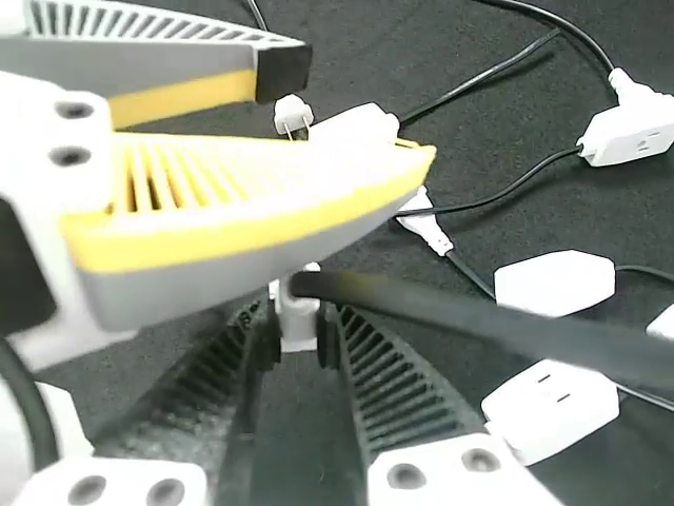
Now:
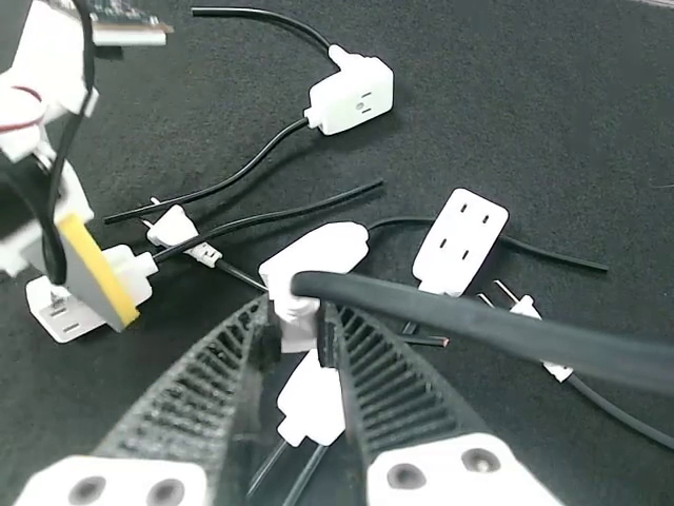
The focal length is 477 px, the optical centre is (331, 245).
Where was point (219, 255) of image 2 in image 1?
[451, 246]
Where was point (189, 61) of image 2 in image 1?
[458, 44]
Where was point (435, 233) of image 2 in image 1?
out of view
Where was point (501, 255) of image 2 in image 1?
out of view
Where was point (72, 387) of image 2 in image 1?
hidden
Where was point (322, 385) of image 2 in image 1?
[540, 410]
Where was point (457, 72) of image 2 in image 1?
out of view
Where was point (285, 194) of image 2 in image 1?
[528, 206]
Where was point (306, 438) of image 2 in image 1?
hidden
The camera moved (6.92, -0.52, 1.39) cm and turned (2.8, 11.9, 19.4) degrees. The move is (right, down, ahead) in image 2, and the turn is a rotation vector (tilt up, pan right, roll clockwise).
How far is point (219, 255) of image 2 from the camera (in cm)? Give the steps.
Same point in image 1: (451, 246)
Lens distortion: small
Without the rotation = (451, 246) rotated by (-2.8, -11.9, -19.4) degrees = (349, 246)
Shift in x = 349 − 219 = 130 px
Pixels from centre = 349 − 331 = 18 px
Depth = (focal length × move right − pixels from centre × move ahead) / shift = (477 × 6.92 − 18 × 1.39) / 130 = (3300.84 − 25.02) / 130 = 3275.82 / 130 = 25.2 cm
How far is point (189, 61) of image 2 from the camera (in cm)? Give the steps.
Same point in image 1: (458, 44)
Lens distortion: small
Without the rotation = (458, 44) rotated by (-2.8, -11.9, -19.4) degrees = (290, 61)
Shift in x = 290 − 189 = 101 px
Pixels from centre = 290 − 331 = -41 px
Depth = (focal length × move right − pixels from centre × move ahead) / shift = (477 × 6.92 − (-41) × 1.39) / 101 = (3300.84 − (-56.99)) / 101 = 3357.83 / 101 = 33.2 cm
